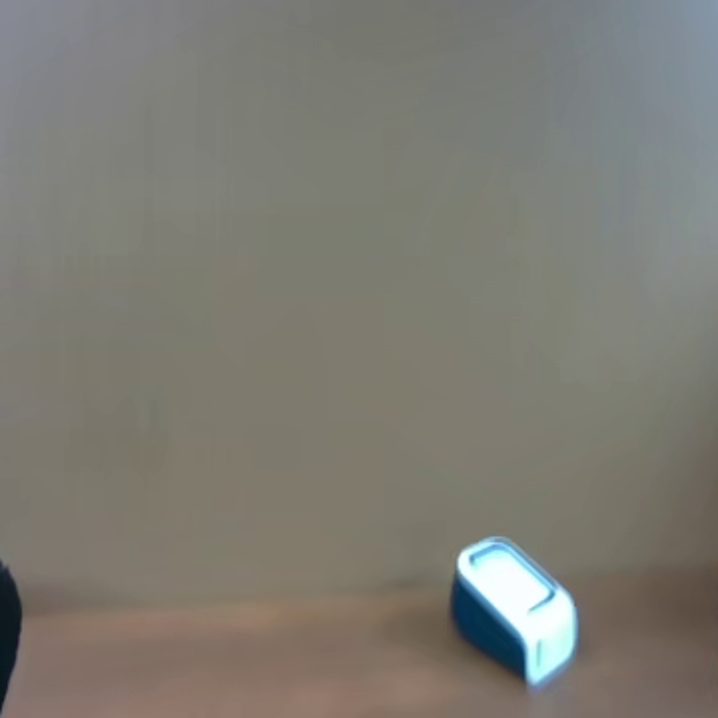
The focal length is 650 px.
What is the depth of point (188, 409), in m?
0.637
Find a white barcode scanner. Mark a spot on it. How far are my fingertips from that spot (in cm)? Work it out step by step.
Where the fingertips would meet: at (378, 589), depth: about 9.5 cm
White barcode scanner: at (513, 609), depth: about 63.6 cm
Ahead = object depth - fingertip depth = 63.6 - 9.5 = 54.1 cm
Right of the fingertips: about 12.7 cm
Down from the fingertips: about 21.1 cm
Total distance = sqrt(ahead^2 + right^2 + down^2) = sqrt(54.1^2 + 12.7^2 + 21.1^2) = 59.4 cm
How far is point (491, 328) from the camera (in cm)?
70.4
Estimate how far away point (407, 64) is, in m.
0.611
